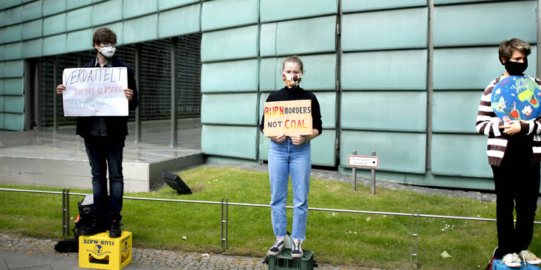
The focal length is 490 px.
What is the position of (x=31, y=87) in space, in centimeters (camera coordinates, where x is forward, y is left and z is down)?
(2253, 1138, -227)

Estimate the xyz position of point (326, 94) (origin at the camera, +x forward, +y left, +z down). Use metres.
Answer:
(11.15, -1.26, -0.91)

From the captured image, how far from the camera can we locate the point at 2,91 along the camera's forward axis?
23.4 metres

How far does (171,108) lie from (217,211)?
29.5 feet

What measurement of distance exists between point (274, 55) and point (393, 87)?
3056mm

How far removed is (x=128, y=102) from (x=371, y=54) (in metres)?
6.60

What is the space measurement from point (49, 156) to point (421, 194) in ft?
31.2

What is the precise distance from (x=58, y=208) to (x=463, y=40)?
26.3ft

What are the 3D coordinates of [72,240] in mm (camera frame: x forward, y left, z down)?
(5874, 2456, 1314)

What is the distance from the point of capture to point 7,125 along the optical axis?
23.1m

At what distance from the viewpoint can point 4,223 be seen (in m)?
6.79

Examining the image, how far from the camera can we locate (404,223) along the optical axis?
6701 millimetres

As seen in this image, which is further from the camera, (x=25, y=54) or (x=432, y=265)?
(x=25, y=54)

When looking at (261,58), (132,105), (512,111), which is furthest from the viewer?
(261,58)

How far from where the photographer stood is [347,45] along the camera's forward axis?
10.9 m

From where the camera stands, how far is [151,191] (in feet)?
34.1

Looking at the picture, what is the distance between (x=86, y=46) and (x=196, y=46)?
16.8 feet

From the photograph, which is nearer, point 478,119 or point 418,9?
point 478,119

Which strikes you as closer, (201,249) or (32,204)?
(201,249)

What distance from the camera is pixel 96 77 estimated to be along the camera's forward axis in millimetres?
5339

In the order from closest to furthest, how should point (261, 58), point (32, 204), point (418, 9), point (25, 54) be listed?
point (32, 204) → point (418, 9) → point (261, 58) → point (25, 54)

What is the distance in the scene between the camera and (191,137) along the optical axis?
57.7ft

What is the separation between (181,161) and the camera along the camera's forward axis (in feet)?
40.3
